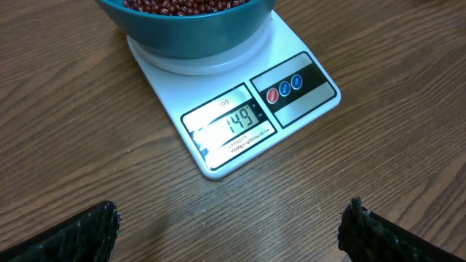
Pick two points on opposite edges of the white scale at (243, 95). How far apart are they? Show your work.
Physical span ≈ 14.9 cm
Edge pixels: (167, 112), (295, 34)
Apparent span = √((295 - 167)² + (112 - 34)²) = 150 px
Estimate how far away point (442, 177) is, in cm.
21.5
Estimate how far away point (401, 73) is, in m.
0.256
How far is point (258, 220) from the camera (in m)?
0.196
